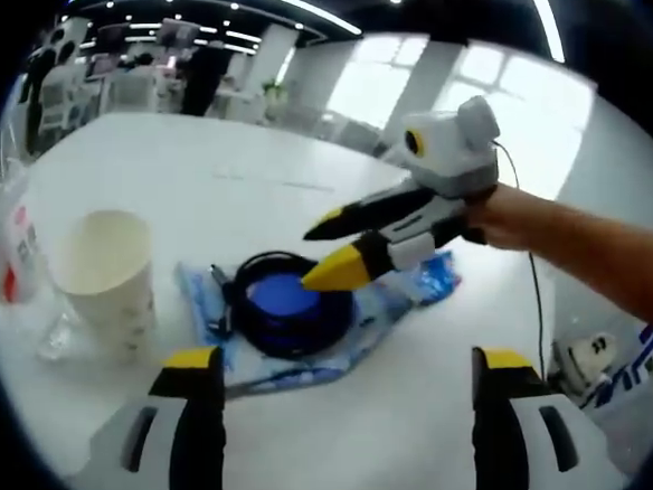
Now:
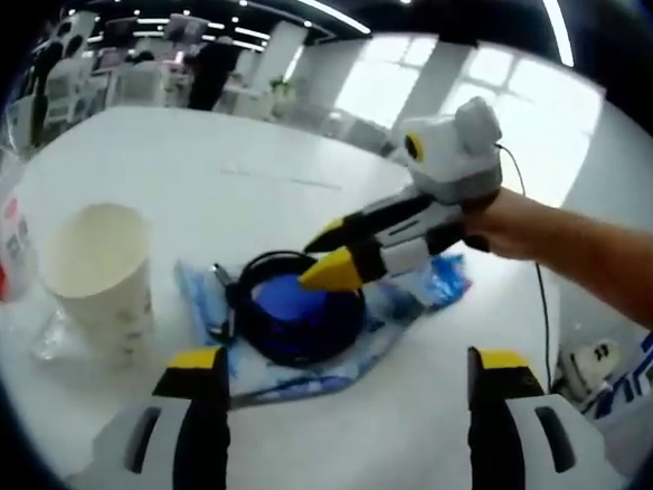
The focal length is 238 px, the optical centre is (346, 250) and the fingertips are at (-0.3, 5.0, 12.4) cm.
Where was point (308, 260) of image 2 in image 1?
[301, 260]
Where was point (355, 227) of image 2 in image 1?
[353, 217]
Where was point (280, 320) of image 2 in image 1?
[274, 316]
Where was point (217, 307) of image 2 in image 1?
[215, 304]
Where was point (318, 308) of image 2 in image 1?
[311, 305]
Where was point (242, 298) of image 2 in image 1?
[238, 296]
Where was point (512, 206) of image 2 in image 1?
[509, 199]
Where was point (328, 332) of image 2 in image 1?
[319, 326]
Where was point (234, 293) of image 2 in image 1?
[230, 291]
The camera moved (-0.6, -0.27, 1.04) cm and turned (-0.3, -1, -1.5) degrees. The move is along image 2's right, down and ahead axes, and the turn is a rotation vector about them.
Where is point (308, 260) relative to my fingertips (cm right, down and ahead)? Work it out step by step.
Match in image 1: (301, 260)
Lens distortion: small
Without the rotation = (301, 260) rotated by (0.3, 1, 1.5) degrees = (305, 258)
Disparity in x = 305 − 308 = -3 px, too small to triangulate
Depth by eye ≈ 22.3 cm
Right of the camera = (x − centre x) × depth ÷ focal length = (308 − 346) × 22.3 ÷ 238 = -3.6 cm
Down from the camera = (y − centre y) × depth ÷ focal length = (260 − 250) × 22.3 ÷ 238 = 0.9 cm
Offset = (right, down, depth) − fingertips = (-3.6, 0.9, 22.3) − (-0.3, 5.0, 12.4) = (-3.3, -4.1, 9.9) cm
Would closing now pinch that exact spot? no
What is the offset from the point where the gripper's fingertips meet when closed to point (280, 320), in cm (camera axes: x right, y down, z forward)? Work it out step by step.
Match in image 1: (274, 316)
Lens distortion: small
Without the rotation = (274, 316) rotated by (0.3, 1, 1.5) degrees = (277, 312)
Disparity in y = 312 − 320 = -8 px, too small to triangulate
Depth by eye ≈ 15.6 cm
Right of the camera ≈ -4.6 cm
Down from the camera ≈ 4.9 cm
Offset = (right, down, depth) − fingertips = (-4.6, 4.9, 15.6) − (-0.3, 5.0, 12.4) = (-4.3, -0.1, 3.2) cm
Would closing now pinch that exact spot? no
